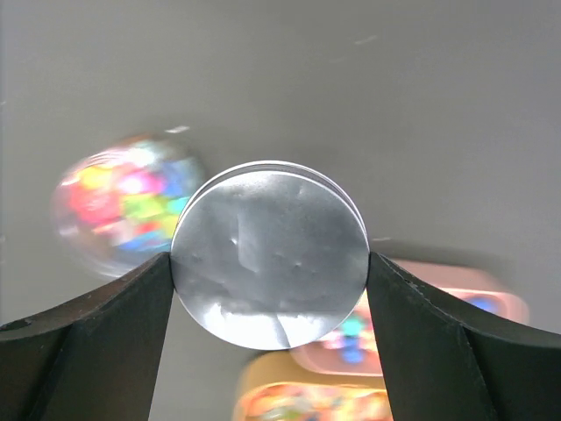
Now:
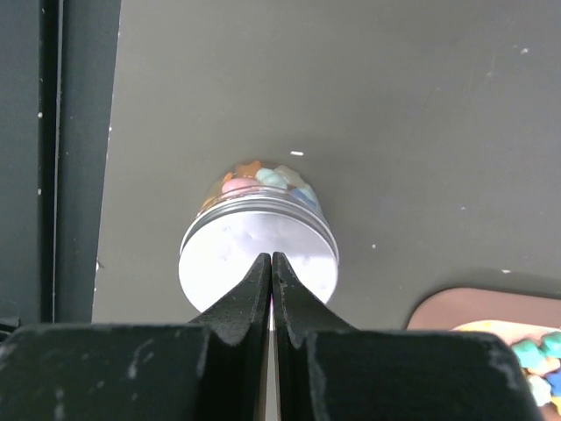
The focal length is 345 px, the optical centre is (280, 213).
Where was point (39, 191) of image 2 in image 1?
out of view
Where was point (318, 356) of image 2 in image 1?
on the gripper
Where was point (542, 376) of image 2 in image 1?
hidden
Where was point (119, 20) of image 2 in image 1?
out of view
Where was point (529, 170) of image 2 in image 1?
[381, 144]
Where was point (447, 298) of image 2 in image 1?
hidden
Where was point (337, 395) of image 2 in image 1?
on the gripper
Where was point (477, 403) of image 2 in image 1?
on the gripper
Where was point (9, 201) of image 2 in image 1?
out of view
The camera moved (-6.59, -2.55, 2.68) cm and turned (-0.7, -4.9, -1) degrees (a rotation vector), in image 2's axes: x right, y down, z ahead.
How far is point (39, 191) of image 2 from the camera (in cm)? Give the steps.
In image 1: out of view, so can't triangulate
Depth ≈ 23.2 cm
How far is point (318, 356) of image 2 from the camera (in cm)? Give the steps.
In image 1: it moves with the camera, so can't triangulate
Depth ≈ 3.2 cm
